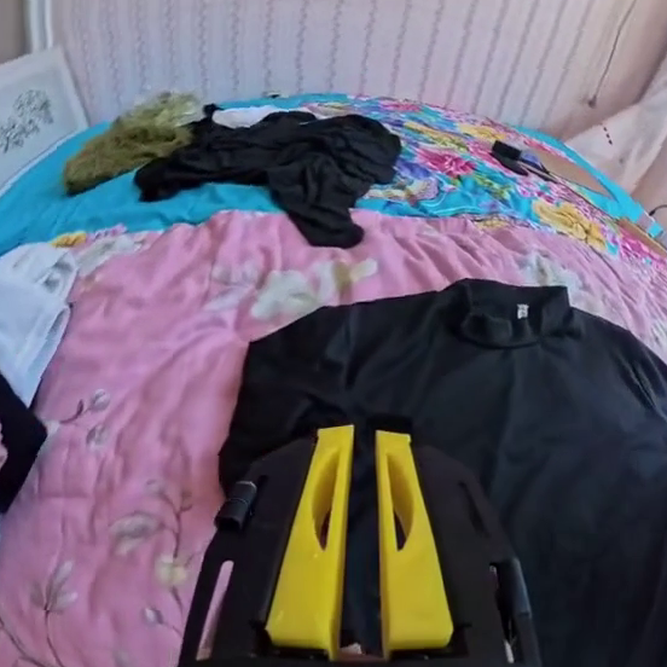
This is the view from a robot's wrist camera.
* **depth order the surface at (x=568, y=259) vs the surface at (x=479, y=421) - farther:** surface at (x=568, y=259)
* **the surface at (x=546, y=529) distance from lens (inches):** 9
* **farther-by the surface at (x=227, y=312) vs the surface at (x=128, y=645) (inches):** 9
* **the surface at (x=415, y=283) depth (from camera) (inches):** 17
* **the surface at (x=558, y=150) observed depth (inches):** 47
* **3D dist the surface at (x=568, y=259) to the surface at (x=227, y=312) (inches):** 23
